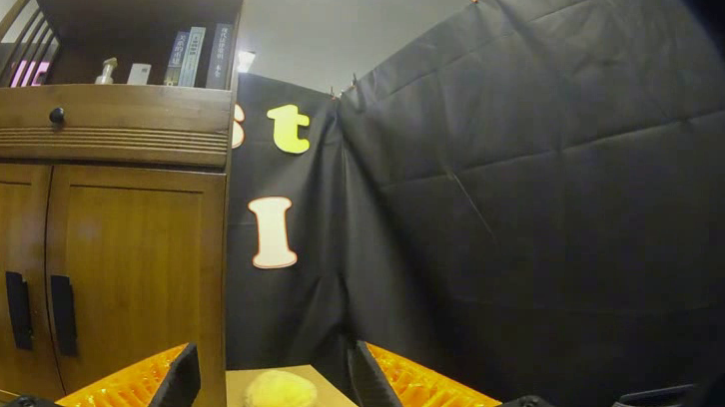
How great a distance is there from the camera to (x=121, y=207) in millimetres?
345

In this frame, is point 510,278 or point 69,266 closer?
point 69,266

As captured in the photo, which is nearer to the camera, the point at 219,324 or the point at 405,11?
the point at 219,324

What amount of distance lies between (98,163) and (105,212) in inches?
3.35

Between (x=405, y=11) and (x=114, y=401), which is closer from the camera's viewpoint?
(x=114, y=401)

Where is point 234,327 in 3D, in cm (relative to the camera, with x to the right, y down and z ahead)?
(-45.4, 52.9, 104.0)

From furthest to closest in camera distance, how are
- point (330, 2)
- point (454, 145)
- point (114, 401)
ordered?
point (330, 2), point (454, 145), point (114, 401)

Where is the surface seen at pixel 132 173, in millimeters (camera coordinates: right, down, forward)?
(-311, -52, 357)

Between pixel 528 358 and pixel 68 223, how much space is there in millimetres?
911

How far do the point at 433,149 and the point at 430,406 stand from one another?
0.886 m

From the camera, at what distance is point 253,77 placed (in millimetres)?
1299

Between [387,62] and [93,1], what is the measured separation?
1.044 metres

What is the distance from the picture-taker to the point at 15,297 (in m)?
0.212

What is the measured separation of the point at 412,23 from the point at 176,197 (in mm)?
2208

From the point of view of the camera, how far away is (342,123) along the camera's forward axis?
1.414m

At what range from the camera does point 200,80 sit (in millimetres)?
556

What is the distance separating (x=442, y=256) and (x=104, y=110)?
2.724 ft

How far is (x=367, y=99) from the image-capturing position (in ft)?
4.159

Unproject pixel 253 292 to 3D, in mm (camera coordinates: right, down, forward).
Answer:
(-394, 380, 1100)

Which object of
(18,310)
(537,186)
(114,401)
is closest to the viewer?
(114,401)

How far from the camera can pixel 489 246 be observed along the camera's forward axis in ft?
2.367

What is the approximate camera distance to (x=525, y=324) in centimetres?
60.7

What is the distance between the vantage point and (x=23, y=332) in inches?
8.24
